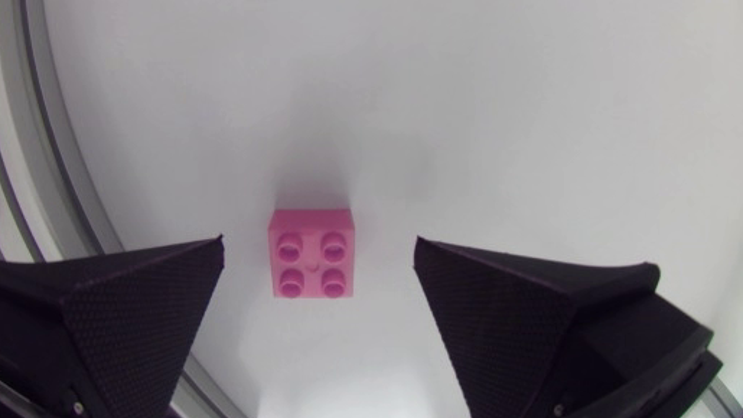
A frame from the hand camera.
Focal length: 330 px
(1) Is the single duplo brick small enough across to fit a 0.7 in opening?
Solution: no
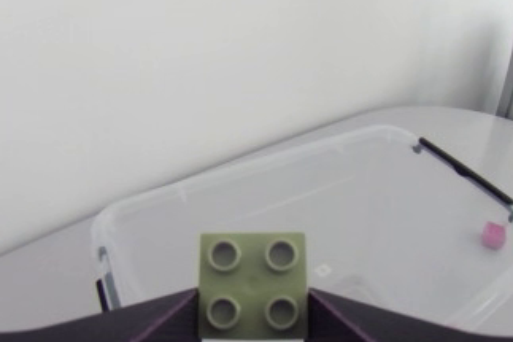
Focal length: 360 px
(2) Is the lime brick small enough across to fit a 2 in opening?
Solution: yes
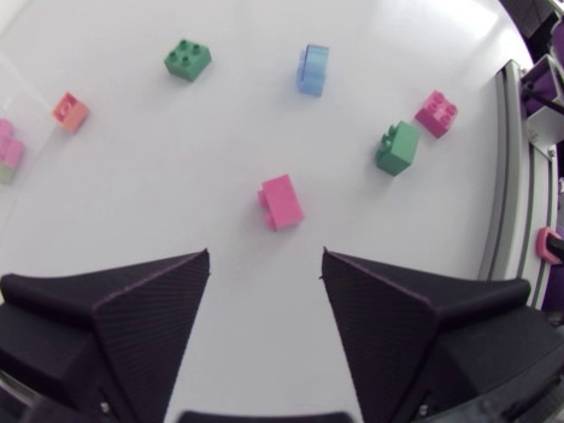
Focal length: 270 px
(3) Is the pink brick at 281,200 small enough across to fit a 2 in opening?
Solution: yes
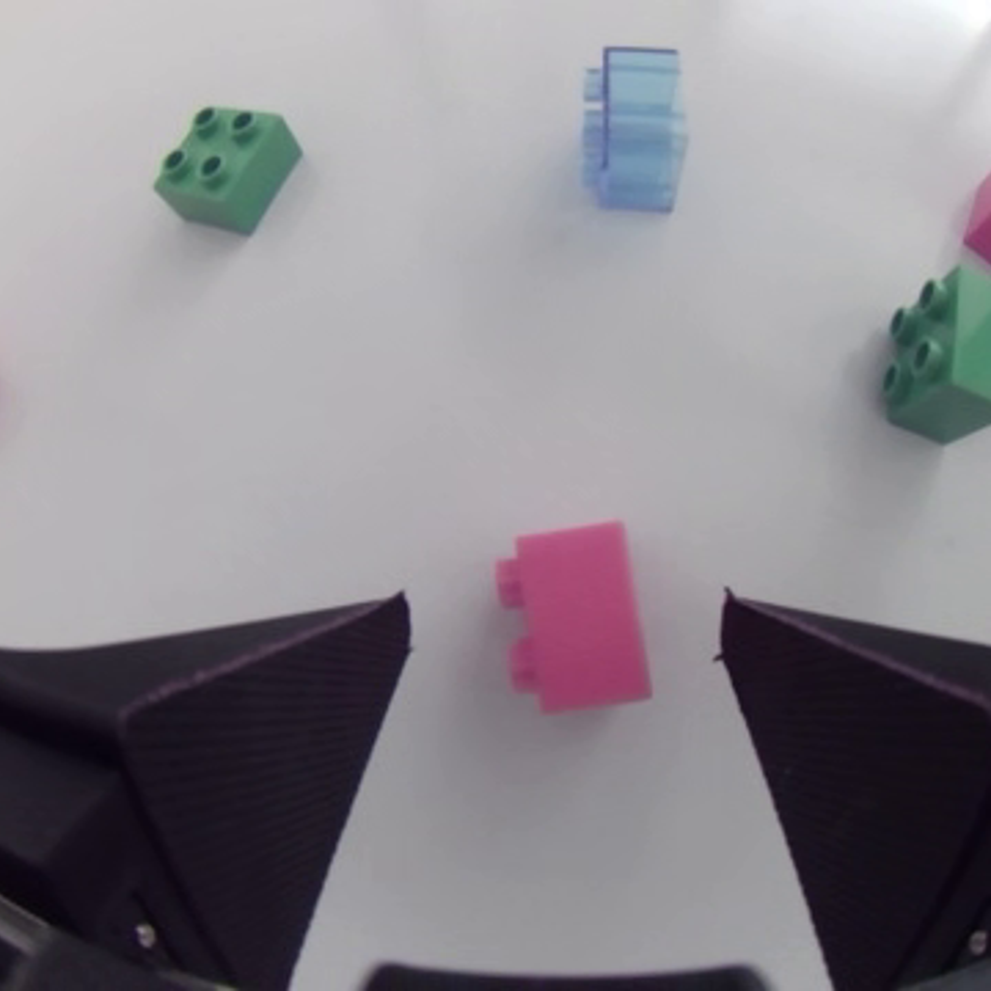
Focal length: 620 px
(4) Is the red brick small enough across to fit a 1.2 in opening?
Solution: yes
